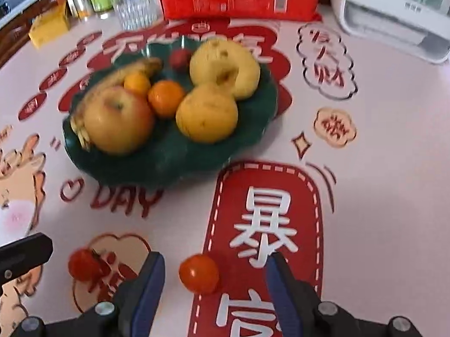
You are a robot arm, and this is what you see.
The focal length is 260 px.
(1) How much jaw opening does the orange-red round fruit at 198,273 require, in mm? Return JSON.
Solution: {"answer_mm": 28}
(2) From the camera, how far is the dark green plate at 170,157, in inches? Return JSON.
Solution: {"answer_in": 9.5}
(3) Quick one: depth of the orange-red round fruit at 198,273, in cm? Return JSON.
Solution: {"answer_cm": 17.1}
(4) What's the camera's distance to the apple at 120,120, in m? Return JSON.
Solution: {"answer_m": 0.210}
